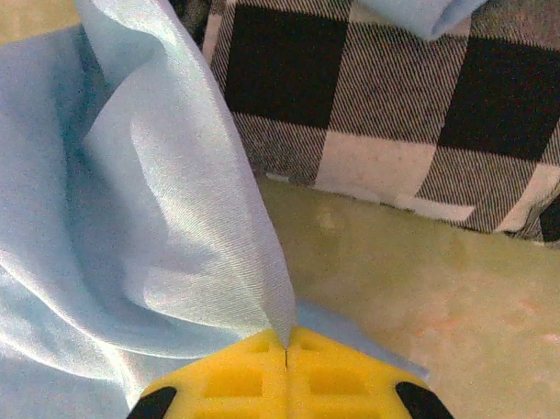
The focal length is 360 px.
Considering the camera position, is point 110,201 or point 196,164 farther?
point 110,201

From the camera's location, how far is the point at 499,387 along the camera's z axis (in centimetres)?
19.1

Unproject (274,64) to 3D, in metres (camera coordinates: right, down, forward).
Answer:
(-0.002, -0.047, 0.116)

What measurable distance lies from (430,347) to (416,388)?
148 mm

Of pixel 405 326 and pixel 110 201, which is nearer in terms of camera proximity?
pixel 110 201

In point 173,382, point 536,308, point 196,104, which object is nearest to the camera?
point 173,382

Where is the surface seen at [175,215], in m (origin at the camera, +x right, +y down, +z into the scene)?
(-0.032, 0.002, 0.110)

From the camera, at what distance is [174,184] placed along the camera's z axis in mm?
109

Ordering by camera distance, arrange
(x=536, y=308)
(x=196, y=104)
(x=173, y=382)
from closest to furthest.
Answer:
1. (x=173, y=382)
2. (x=196, y=104)
3. (x=536, y=308)

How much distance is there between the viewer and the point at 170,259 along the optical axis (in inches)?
4.49

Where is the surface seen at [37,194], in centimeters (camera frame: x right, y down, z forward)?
(-8.2, -0.5, 11.9)

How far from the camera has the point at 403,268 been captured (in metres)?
0.190

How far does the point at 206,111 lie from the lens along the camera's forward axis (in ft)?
0.334

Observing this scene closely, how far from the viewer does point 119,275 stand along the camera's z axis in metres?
0.125

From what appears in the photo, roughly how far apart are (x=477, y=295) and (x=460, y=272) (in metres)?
0.016

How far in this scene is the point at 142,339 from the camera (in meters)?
0.122

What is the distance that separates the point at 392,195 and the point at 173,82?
87mm

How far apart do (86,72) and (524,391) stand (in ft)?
0.886

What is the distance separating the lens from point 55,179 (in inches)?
5.00

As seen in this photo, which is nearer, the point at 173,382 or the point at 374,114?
the point at 173,382

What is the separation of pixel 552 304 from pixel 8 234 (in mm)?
245

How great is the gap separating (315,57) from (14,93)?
4.20 inches

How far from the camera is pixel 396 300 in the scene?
19.1 cm
